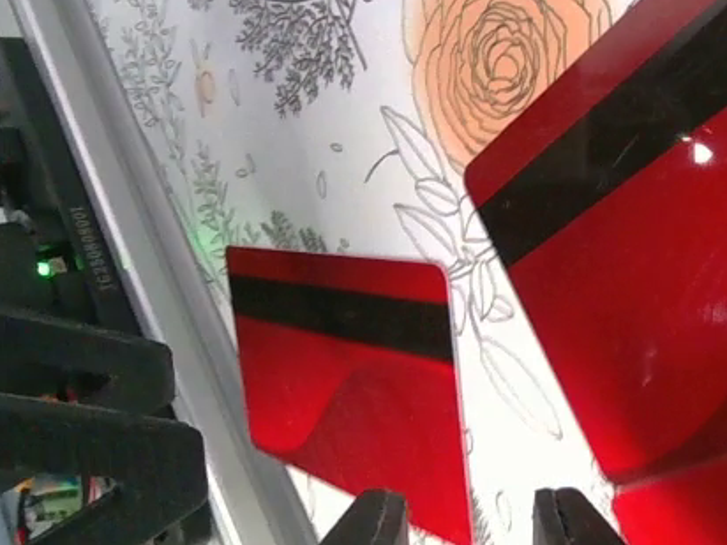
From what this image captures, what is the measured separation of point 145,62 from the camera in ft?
0.719

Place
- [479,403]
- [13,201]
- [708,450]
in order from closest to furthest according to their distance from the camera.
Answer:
[708,450], [479,403], [13,201]

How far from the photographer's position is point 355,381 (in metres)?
0.159

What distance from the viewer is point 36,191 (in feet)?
0.921

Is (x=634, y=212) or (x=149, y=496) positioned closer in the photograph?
(x=634, y=212)

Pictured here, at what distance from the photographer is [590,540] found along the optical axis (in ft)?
0.241

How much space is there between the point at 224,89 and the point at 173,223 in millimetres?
56

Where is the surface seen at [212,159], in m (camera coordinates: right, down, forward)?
(-0.037, -0.028, 0.195)

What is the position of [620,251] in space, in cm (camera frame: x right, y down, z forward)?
(3.4, -0.3, 9.8)

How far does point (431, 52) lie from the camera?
0.122m

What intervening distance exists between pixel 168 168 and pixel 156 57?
0.030 metres

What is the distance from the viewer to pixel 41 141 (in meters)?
0.273

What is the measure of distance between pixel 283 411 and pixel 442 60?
0.101 metres

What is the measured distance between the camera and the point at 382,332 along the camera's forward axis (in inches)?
5.80

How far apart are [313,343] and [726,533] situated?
0.098m

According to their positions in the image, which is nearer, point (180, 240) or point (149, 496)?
point (149, 496)

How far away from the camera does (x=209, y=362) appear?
229 millimetres

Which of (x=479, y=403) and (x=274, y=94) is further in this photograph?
(x=274, y=94)

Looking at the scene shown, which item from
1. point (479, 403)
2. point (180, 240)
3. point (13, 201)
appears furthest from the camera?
point (13, 201)

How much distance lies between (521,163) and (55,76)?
21.0 cm

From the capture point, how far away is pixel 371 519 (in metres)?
0.083

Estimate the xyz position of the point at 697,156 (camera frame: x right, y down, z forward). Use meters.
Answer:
(0.040, -0.014, 0.086)

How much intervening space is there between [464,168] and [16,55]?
0.229m
